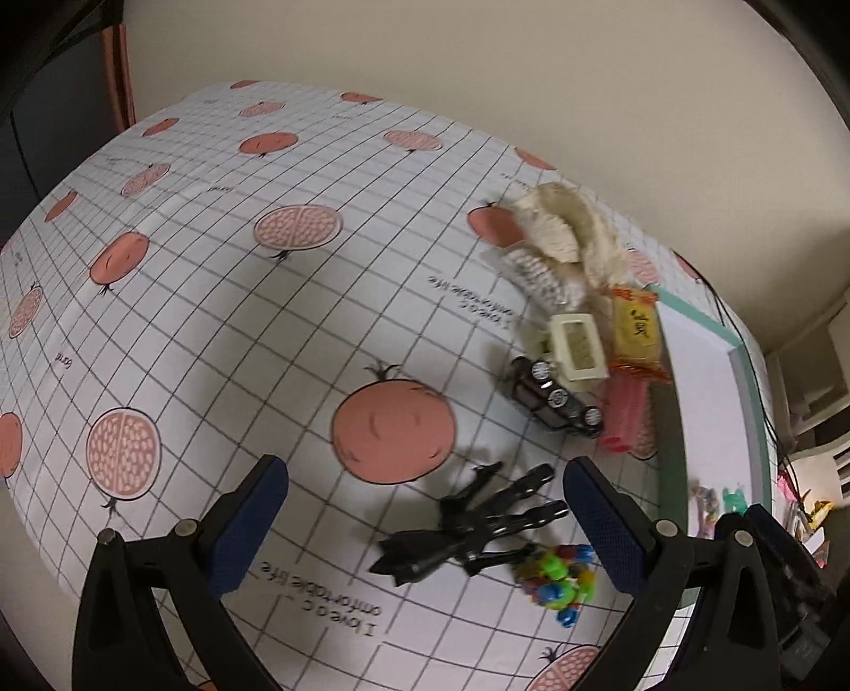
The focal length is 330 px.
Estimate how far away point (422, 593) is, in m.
0.145
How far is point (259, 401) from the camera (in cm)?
17.4
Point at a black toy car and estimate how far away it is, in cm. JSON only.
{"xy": [559, 409], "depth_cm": 18.1}
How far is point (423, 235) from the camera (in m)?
0.262
